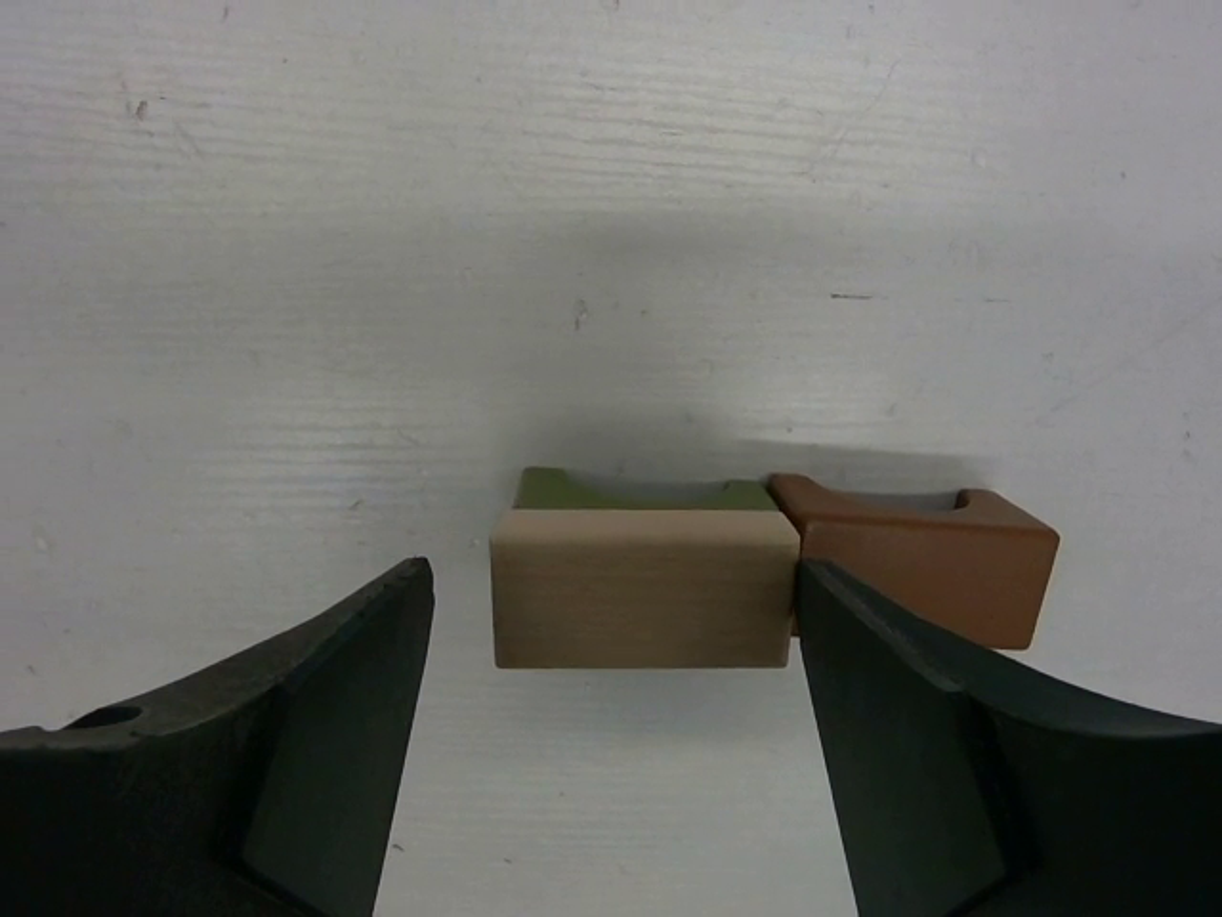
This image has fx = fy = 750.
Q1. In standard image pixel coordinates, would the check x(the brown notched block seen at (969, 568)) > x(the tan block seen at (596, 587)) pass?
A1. yes

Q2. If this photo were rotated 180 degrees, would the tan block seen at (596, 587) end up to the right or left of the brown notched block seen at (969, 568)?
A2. right

